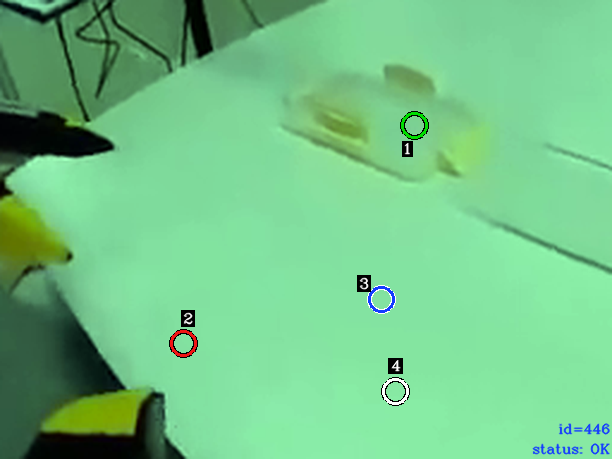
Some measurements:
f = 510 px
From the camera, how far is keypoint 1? Around 43.0cm.
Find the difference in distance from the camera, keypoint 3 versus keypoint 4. It's 4.7cm deeper.
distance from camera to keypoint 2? 31.4cm or so.
